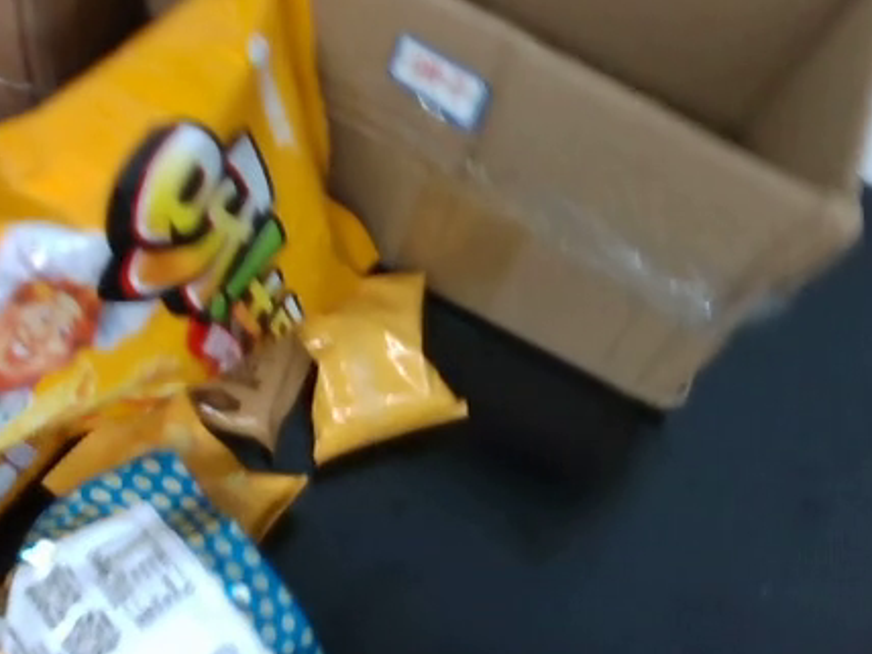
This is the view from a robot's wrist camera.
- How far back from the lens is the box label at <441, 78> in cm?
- Roughly 46.6 cm
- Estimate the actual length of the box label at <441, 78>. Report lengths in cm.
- Roughly 4.2 cm
